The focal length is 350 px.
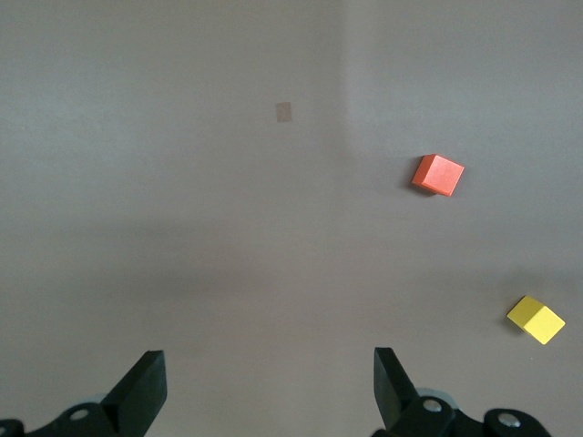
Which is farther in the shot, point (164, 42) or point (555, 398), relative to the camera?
point (555, 398)

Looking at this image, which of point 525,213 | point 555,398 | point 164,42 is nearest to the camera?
point 164,42

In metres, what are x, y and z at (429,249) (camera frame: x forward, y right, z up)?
(0.587, 0.225, -0.046)

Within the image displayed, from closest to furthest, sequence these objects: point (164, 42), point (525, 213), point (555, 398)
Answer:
point (164, 42), point (525, 213), point (555, 398)

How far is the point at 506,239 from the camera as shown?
585 millimetres

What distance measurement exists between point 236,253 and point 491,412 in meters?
0.51

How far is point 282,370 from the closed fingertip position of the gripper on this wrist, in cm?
49.7

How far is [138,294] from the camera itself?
1.959 ft

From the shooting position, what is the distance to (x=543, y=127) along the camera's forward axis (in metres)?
0.56

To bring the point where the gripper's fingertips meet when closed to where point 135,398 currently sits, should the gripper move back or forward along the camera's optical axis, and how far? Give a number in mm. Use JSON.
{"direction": "back", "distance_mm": 43}

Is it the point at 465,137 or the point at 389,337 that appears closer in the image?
the point at 465,137

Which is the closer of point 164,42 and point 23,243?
point 164,42

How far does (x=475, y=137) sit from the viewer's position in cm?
55.9

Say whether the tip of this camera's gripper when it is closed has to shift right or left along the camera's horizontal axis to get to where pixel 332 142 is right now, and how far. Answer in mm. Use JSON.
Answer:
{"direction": "right", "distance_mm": 71}

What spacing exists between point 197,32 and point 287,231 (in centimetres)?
33.7

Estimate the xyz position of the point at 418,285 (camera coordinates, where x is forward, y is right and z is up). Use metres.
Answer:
(0.597, 0.210, -0.107)

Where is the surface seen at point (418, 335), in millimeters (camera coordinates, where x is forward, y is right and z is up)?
(611, 216, -196)

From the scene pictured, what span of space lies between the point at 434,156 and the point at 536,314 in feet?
1.00

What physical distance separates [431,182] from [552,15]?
0.32 m

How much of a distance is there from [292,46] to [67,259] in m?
0.51

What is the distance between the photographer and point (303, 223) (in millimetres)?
579

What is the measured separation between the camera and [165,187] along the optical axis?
56.9cm

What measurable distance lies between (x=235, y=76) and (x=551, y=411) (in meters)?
0.80

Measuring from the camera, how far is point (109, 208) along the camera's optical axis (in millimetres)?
574

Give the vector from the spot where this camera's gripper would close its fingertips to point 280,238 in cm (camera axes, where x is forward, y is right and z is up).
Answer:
(41.9, -1.3, 3.5)

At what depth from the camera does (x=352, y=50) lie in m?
0.54

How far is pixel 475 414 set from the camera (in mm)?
634
